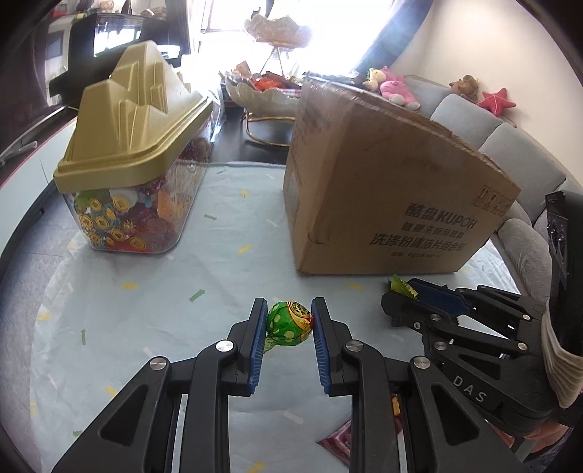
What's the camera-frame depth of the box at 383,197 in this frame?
Roughly 13.9 centimeters.
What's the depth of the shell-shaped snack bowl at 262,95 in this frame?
Roughly 30.4 centimeters.
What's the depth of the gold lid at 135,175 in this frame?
Roughly 12.3 centimeters.
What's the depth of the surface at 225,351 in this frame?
Roughly 7.2 centimeters.
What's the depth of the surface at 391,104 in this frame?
Roughly 20.8 centimeters.
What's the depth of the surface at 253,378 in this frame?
Roughly 6.8 centimeters.
